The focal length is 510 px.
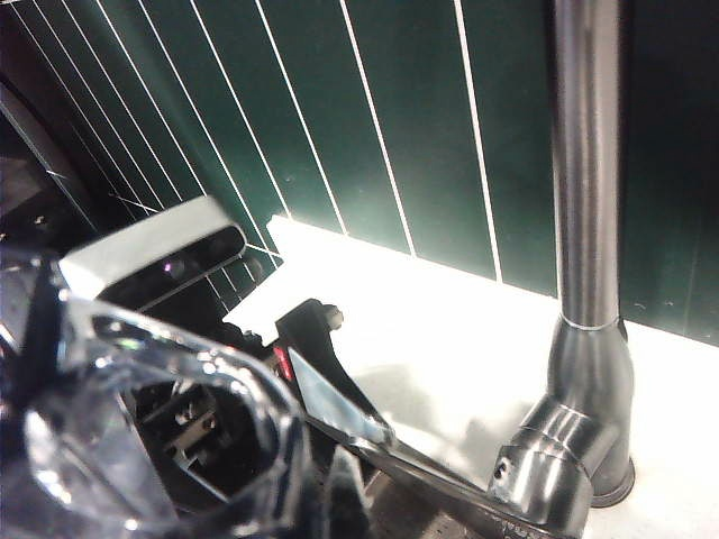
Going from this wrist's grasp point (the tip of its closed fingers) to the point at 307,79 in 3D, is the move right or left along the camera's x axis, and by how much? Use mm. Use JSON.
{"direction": "left", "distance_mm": 33}

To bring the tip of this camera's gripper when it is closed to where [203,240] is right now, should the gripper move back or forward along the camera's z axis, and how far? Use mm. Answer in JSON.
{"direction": "forward", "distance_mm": 116}

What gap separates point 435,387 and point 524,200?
15.9 centimetres

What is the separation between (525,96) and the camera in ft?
0.859

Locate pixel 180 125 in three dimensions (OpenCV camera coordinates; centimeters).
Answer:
(-19.6, -15.1, 54.2)

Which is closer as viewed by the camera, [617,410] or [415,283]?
[617,410]

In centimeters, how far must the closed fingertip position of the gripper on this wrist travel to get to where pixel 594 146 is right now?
12.9

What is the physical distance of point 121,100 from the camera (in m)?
0.600

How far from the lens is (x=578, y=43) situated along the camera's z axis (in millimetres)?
144

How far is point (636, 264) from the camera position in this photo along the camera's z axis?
28.5 centimetres

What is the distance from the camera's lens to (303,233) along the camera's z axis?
20.07 inches

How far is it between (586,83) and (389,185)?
0.769ft

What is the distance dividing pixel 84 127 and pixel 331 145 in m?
0.531

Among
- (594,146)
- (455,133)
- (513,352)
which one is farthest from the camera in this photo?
(513,352)

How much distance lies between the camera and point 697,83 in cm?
20.8

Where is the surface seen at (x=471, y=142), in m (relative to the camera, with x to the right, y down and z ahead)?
(0.063, -0.075, 0.304)

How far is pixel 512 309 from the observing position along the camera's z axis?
368mm

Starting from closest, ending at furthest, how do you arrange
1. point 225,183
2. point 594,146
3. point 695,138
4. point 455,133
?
point 594,146, point 695,138, point 455,133, point 225,183

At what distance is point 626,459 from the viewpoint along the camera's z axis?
28.0 cm

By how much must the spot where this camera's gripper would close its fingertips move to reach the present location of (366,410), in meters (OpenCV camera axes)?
(0.009, 0.025, 0.128)

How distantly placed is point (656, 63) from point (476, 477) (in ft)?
0.823

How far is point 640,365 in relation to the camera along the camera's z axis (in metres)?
0.315

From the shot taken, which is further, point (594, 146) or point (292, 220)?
point (292, 220)

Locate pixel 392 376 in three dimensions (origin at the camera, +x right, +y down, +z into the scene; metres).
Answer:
(0.021, 0.086, 0.405)

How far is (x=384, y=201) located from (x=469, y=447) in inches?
7.39

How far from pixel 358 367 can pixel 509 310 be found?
132 millimetres

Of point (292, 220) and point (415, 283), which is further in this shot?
point (292, 220)
